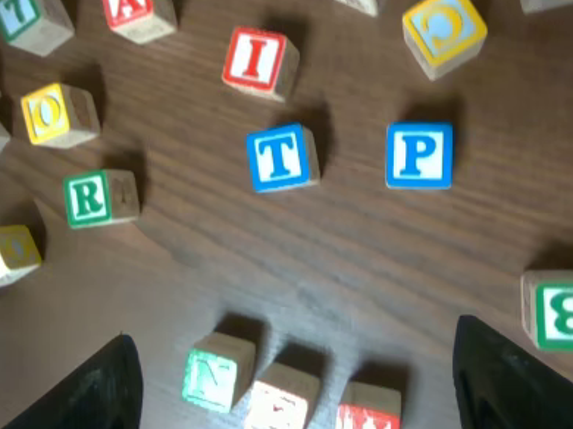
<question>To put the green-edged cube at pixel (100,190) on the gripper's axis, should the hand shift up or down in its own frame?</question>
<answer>down</answer>
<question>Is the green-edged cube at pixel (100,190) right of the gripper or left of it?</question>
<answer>left</answer>
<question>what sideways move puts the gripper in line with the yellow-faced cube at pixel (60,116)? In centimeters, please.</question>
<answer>13.1cm left</answer>
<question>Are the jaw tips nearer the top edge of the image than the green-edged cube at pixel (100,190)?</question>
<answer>no</answer>
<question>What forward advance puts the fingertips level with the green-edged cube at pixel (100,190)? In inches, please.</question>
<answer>about 6.9in</answer>
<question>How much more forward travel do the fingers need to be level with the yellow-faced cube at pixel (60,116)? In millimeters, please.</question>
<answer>about 199mm</answer>
